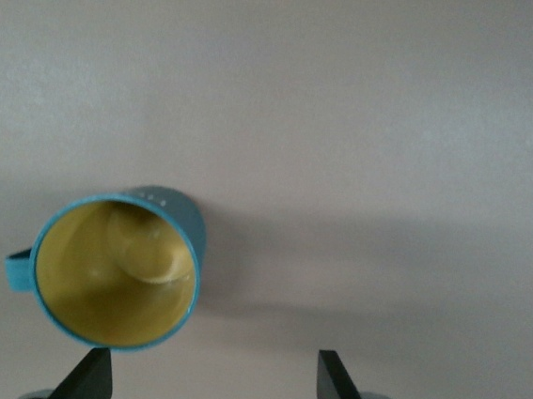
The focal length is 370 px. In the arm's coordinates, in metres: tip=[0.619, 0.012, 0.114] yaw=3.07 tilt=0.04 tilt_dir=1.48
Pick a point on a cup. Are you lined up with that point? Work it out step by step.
Cup: pixel (111, 268)
Spot straight below the gripper: (226, 281)
Gap right in the image ≈ -0.082 m
Gap up in the image ≈ 0.015 m
Image right, in the arm's axes = (cos(yaw), sin(yaw)) = (cos(3.07), sin(3.07)) = (-0.997, 0.072)
Image up, in the arm's axes = (-sin(yaw), cos(yaw)) = (-0.072, -0.997)
Move = gap right × image right + gap up × image up = -0.082 × (-0.997, 0.072) + 0.015 × (-0.072, -0.997) = (0.081, -0.021) m
Goal = tip + move = (0.619, 0.012) + (0.081, -0.021) = (0.700, -0.009) m
Distance to move = √(0.081² + (-0.021)²) = 0.084 m
Lined up (within 0.02 m)? 0.084 ≥ 0.02, so no
